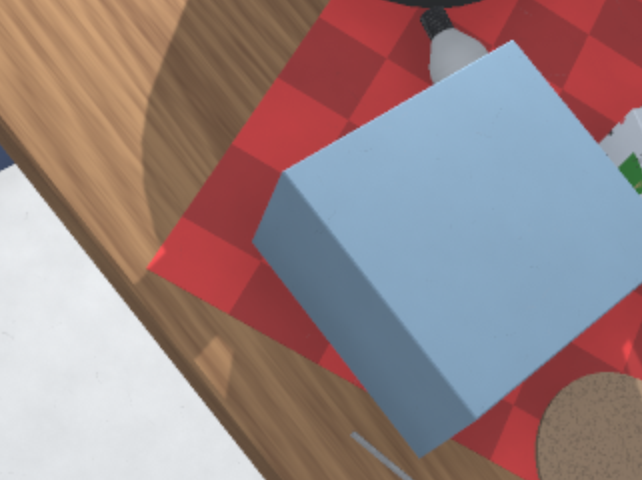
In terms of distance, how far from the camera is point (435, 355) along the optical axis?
1.513ft

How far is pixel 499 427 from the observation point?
545 millimetres

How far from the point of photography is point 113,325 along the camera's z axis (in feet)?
4.604

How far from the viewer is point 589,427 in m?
0.553

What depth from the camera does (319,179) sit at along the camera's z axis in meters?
0.484

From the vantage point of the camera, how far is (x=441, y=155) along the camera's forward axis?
505 mm

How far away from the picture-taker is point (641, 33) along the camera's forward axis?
68.3 cm
